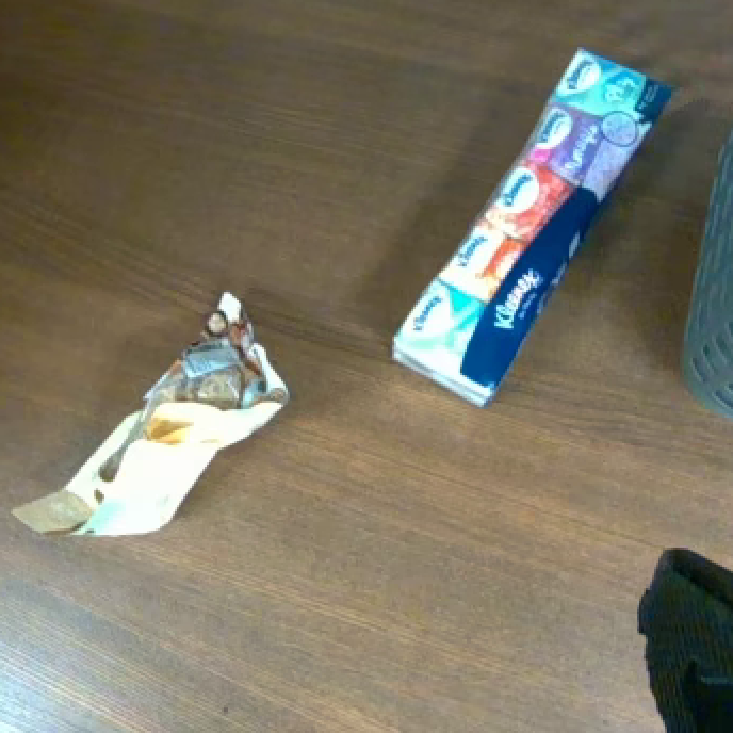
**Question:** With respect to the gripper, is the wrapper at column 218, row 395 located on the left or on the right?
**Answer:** Left

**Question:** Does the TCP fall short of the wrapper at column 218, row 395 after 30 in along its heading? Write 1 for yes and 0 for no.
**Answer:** 0

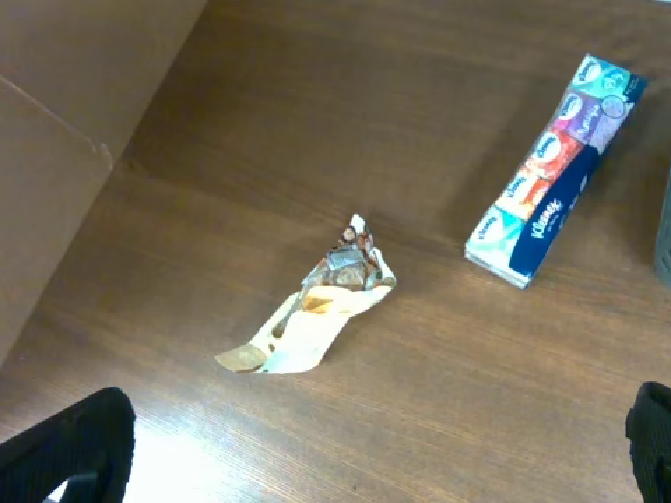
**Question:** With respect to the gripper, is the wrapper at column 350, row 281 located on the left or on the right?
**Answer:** Left

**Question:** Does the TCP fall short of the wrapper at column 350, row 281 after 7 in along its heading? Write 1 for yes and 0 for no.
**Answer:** 1

